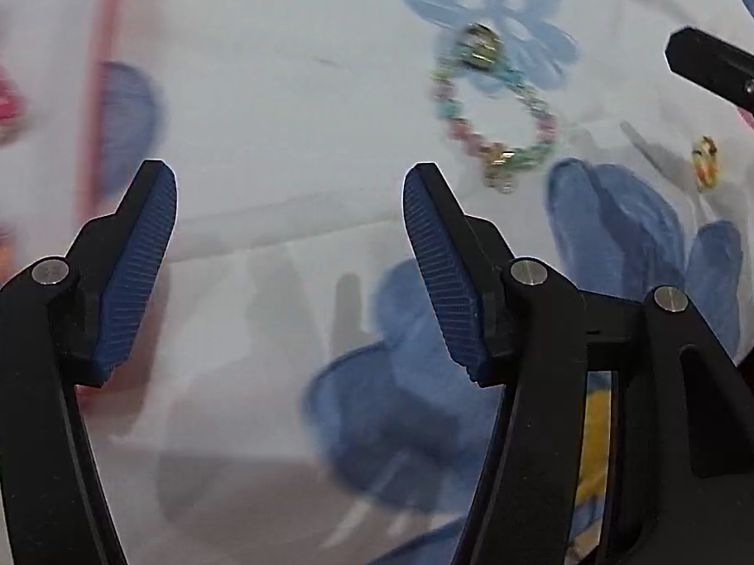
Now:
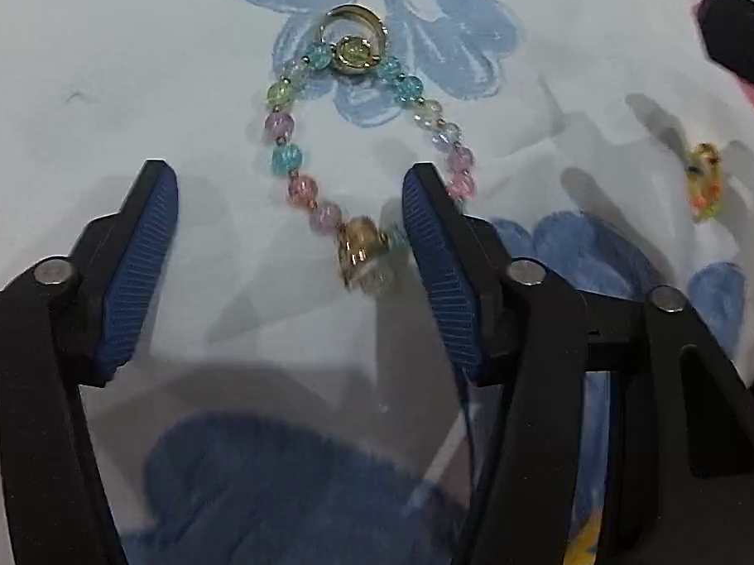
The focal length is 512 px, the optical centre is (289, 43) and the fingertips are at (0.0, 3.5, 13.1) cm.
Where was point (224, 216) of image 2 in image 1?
[418, 140]
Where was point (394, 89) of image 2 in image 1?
[505, 78]
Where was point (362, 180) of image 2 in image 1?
[493, 127]
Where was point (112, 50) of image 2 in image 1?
[341, 37]
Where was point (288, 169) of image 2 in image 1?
[450, 114]
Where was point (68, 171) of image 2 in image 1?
[323, 109]
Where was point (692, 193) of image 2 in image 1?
[697, 169]
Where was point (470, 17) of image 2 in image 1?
[548, 40]
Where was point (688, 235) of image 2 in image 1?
[694, 199]
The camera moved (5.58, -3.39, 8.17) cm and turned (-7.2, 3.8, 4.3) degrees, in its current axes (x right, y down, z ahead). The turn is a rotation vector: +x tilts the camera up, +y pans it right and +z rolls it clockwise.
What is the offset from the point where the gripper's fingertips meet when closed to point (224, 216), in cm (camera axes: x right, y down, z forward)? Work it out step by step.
Same point in image 1: (418, 140)
Lens distortion: small
With the camera's turn undone = (418, 140) rotated by (7.2, -3.8, -4.3) degrees = (385, 65)
Disparity in x = 385 - 224 = 161 px
Pixels from centre = 385 - 289 = 96 px
Depth = (focal length × move right - pixels from centre × move ahead) / disparity = (512 × 5.58 - 96 × 8.17) / 161 = (2856.96 - 784.32) / 161 = 2072.64 / 161 = 12.9 cm
Right of the camera ≈ -1.7 cm
Down from the camera ≈ 4.6 cm
Offset = (right, down, depth) - fingertips = (-1.7, 4.6, 12.9) - (0.0, 3.5, 13.1) = (-1.7, 1.1, -0.2) cm
Between the fingers? maybe
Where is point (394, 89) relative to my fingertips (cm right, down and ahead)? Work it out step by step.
Same point in image 1: (505, 78)
Lens distortion: small
With the camera's turn undone = (505, 78) rotated by (7.2, -3.8, -4.3) degrees = (466, -1)
Disparity in y = -1 - 89 = -90 px
Pixels from centre = -1 - 43 = -44 px
Depth = (focal length × move down - pixels from centre × move ahead) / disparity = (512 × (-3.39) - (-44) × 8.17) / (-90) = (-1735.68 - (-359.48)) / (-90) = -1376.2 / (-90) = 15.3 cm
Right of the camera = (x - centre x) × depth / focal length = (394 - 289) × 15.3 / 512 = 3.1 cm
Down from the camera = (y - centre y) × depth / focal length = (89 - 43) × 15.3 / 512 = 1.4 cm
Offset = (right, down, depth) - fingertips = (3.1, 1.4, 15.3) - (0.0, 3.5, 13.1) = (3.1, -2.1, 2.2) cm
Between the fingers? no
